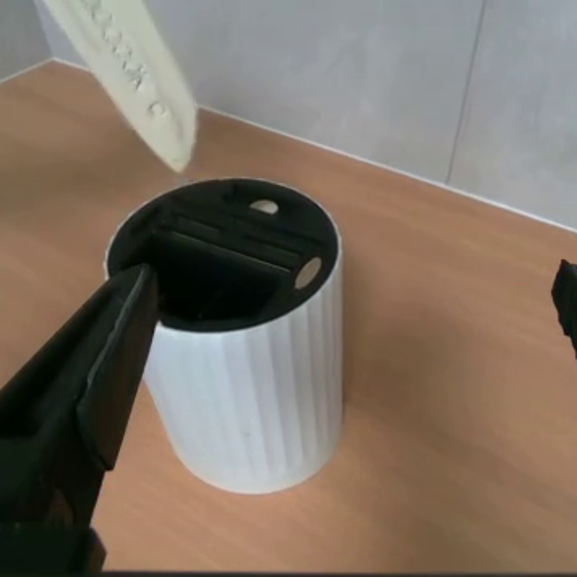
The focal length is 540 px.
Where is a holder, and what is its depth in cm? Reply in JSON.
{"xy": [245, 381], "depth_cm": 31.1}
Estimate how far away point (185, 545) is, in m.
0.390
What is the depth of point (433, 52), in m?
0.601
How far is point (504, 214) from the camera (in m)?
0.659
